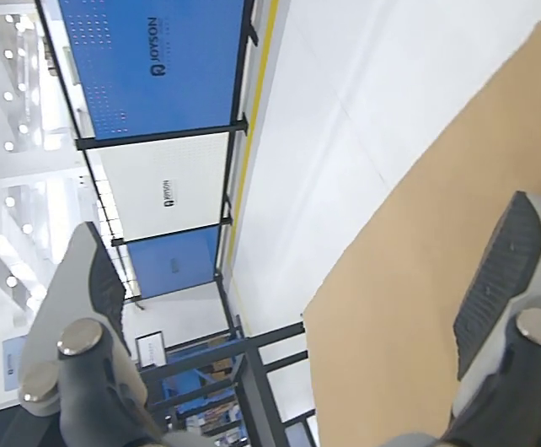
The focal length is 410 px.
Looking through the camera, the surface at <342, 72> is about 171 cm away.
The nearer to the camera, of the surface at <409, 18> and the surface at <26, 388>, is the surface at <26, 388>.
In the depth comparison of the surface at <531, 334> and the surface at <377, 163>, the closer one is the surface at <531, 334>.
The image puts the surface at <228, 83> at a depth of 278 cm.
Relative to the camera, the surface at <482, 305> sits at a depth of 9 cm.
